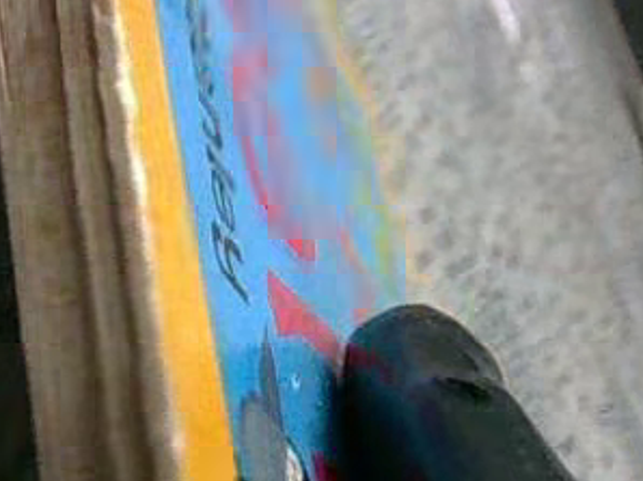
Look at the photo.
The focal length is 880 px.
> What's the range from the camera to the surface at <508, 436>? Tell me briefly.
Approximately 7.4 cm.
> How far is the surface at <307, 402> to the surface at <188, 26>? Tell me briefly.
I get 3.5 cm.
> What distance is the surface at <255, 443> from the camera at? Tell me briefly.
Depth: 6.2 cm.
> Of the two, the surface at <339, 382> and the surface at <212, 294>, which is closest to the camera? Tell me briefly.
The nearer one is the surface at <212, 294>.
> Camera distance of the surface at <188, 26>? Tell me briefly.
Roughly 7.9 cm.
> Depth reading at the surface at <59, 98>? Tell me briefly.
The depth is 6.3 cm.
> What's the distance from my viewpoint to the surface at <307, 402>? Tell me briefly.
Its depth is about 7.6 cm.
